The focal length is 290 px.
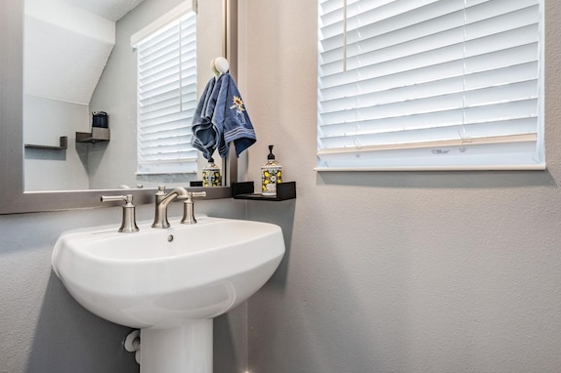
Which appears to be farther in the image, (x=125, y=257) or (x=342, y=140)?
(x=342, y=140)

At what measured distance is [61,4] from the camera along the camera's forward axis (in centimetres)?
80

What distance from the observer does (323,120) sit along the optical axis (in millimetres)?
1077

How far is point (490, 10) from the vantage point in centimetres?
78

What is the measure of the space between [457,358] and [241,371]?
873 mm

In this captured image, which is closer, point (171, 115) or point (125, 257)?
point (125, 257)

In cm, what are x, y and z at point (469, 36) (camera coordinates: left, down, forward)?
(-52, -41, 81)

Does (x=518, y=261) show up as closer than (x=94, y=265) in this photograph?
No

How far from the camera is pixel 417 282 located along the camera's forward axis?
89 cm

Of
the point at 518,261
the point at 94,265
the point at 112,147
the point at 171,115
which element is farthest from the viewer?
the point at 171,115

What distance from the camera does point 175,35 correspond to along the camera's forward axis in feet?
3.69

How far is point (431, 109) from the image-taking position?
876mm

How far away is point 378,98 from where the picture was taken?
962mm

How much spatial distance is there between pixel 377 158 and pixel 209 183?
0.65 metres

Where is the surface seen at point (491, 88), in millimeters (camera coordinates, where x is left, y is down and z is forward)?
(-556, -260, 788)

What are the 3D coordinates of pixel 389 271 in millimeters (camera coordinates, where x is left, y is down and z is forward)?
(-342, 269, 935)

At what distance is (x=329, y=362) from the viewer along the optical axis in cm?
106

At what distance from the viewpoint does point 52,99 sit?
30.9 inches

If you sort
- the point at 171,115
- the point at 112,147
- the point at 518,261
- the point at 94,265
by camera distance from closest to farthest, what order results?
1. the point at 94,265
2. the point at 518,261
3. the point at 112,147
4. the point at 171,115

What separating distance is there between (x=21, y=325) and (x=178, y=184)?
1.92ft

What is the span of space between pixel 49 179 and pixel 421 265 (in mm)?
1065

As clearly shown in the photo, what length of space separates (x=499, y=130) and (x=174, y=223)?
979 millimetres

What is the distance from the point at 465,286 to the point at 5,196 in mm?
1177
